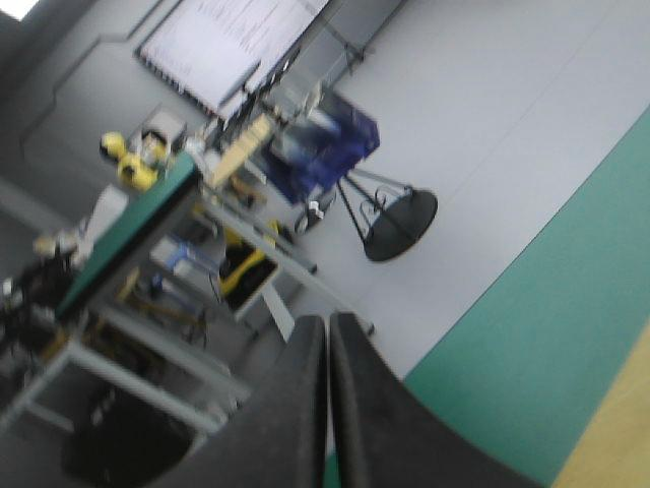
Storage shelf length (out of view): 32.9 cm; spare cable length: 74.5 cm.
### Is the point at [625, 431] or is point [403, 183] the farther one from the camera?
point [403, 183]

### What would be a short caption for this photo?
Tilted, blurry view of a cluttered workspace

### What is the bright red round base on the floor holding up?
The round base is black, not red.

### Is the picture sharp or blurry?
The picture is blurry, with most of the scene out of focus.

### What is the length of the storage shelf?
32.9 cm

